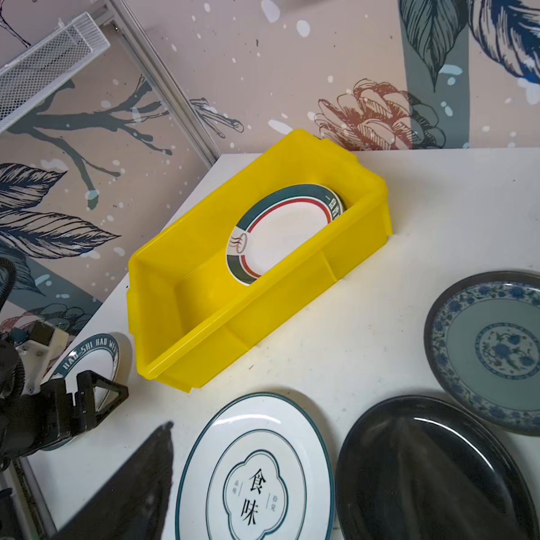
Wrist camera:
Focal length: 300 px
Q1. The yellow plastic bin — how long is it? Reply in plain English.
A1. It comes to about 0.361 m.

